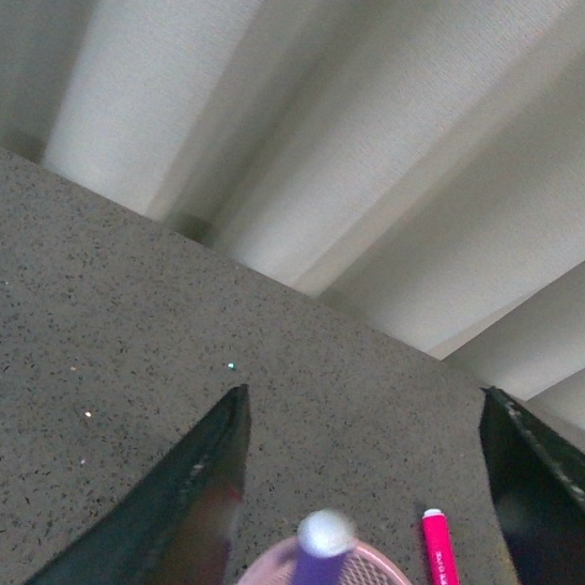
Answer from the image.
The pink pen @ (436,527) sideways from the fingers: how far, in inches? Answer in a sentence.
Taken left-right from the claw, the pink pen @ (436,527) is located 3 inches right.

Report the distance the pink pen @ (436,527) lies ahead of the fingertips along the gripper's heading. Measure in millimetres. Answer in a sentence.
Looking down the gripper's axis, the fingertips are behind the pink pen @ (436,527) by 132 millimetres.

